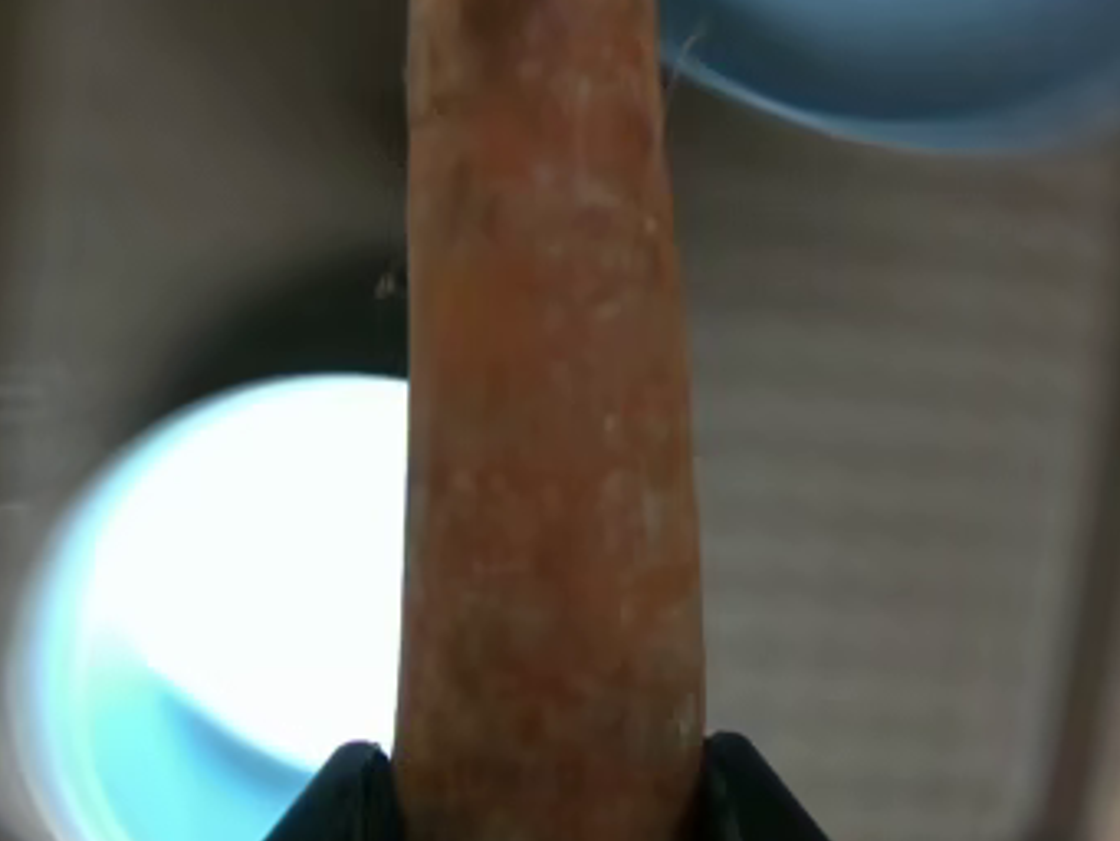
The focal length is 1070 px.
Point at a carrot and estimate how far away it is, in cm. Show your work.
Location: (556, 648)
Opposite edges: (412, 417), (688, 417)
Apparent span = 688 - 412 = 276 px
Real span ≈ 2.3 cm
Distance = focal length * real span / apparent span = 1070 * 2.3 / 276 = 8.9 cm
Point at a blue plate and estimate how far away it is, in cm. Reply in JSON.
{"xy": [904, 27], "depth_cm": 25.9}
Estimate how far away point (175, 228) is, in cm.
24.2
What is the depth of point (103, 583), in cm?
24.5
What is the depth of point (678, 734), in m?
0.082
